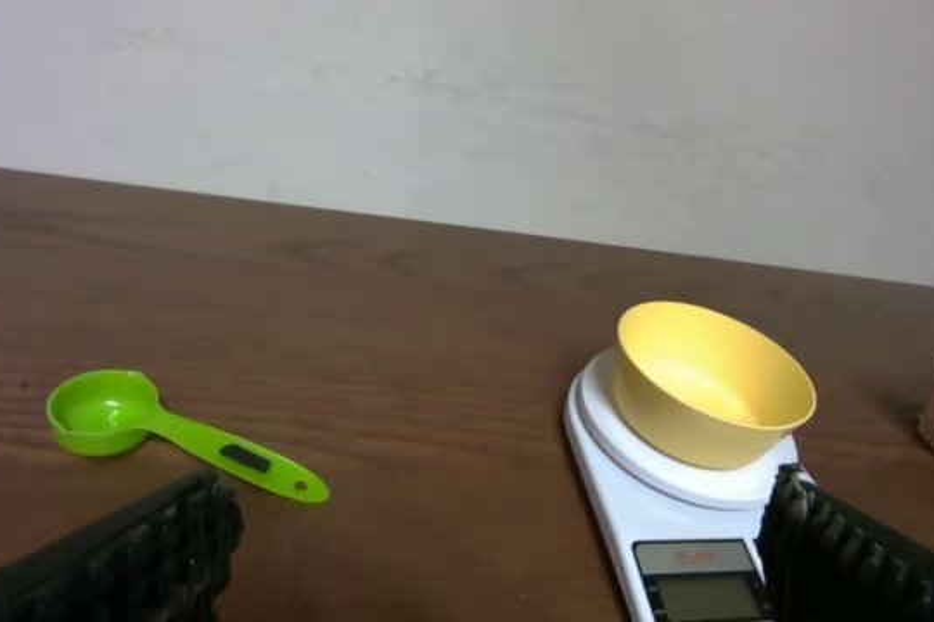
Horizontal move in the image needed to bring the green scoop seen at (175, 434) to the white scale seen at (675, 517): right.
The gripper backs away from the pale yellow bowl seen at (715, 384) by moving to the left.
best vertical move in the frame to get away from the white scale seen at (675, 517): up
